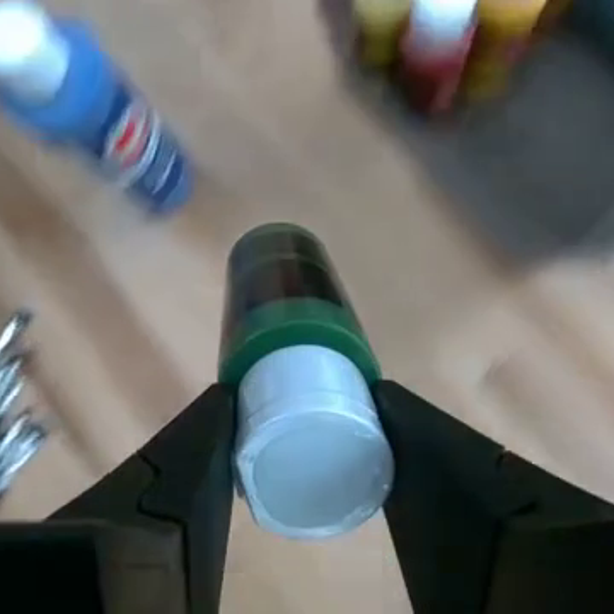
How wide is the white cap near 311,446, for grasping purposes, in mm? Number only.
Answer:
24
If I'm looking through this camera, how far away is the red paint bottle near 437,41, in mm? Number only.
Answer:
253
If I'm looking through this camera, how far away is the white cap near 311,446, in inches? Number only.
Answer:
3.4
